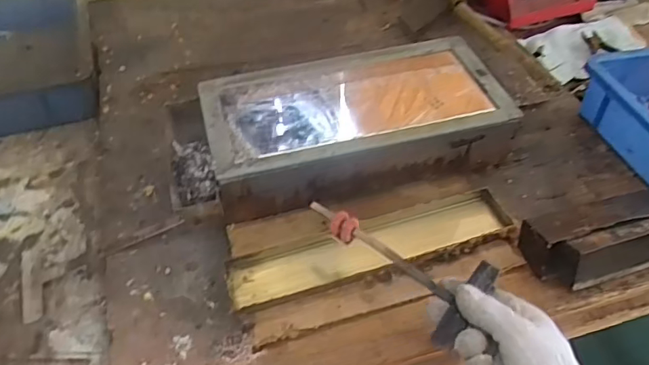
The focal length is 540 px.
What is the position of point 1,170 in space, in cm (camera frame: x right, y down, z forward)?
(-41.4, -1.5, 68.9)

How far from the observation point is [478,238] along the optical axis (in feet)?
1.817

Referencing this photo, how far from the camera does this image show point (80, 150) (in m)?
0.713

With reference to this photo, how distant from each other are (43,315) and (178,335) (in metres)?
0.154

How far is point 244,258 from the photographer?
54.6 cm

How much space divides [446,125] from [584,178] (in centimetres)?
18.6

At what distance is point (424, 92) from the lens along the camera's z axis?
2.001 ft

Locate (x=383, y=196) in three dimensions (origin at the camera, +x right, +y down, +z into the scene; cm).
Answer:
(6.8, 1.6, 61.4)

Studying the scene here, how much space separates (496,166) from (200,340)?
0.388m

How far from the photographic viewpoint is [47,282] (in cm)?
57.0

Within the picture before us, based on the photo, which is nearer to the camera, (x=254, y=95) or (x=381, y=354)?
(x=381, y=354)

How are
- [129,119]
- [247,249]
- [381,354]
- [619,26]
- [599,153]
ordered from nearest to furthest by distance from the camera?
[381,354] → [247,249] → [599,153] → [129,119] → [619,26]

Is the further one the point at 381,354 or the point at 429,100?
the point at 429,100

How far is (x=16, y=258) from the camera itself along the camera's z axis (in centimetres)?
59.3

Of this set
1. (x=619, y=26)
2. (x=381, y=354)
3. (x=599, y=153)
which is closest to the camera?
(x=381, y=354)

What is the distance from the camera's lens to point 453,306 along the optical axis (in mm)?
454

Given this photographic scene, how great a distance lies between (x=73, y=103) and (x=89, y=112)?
2.7cm

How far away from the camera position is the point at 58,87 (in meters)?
0.702

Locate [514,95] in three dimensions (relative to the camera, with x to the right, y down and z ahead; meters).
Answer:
(0.220, -0.101, 0.623)

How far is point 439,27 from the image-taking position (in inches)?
33.46

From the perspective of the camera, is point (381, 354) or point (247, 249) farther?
point (247, 249)

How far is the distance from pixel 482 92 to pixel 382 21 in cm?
32.8

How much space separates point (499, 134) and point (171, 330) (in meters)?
0.397
